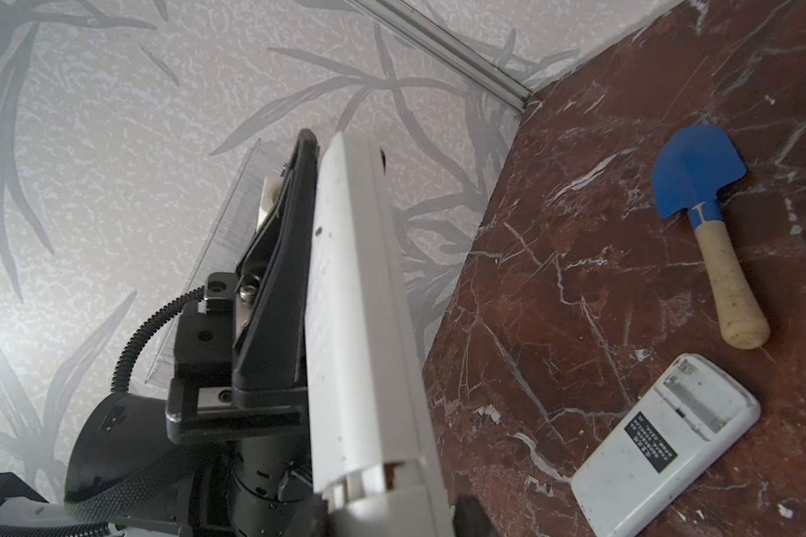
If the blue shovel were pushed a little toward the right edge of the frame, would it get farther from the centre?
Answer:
Yes.
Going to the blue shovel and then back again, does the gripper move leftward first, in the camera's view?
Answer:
No.
